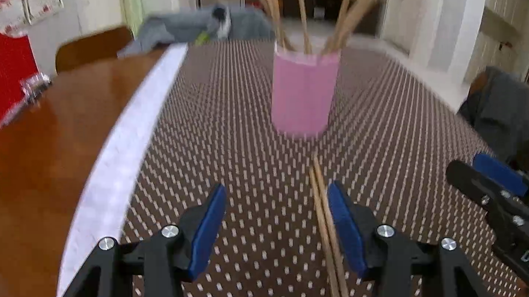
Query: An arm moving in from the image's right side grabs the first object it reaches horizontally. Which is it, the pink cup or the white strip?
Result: the pink cup
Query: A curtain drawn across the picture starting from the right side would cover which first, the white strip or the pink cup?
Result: the pink cup
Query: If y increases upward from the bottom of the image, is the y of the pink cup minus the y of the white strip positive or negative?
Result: positive
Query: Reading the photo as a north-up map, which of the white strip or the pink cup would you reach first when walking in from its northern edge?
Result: the pink cup
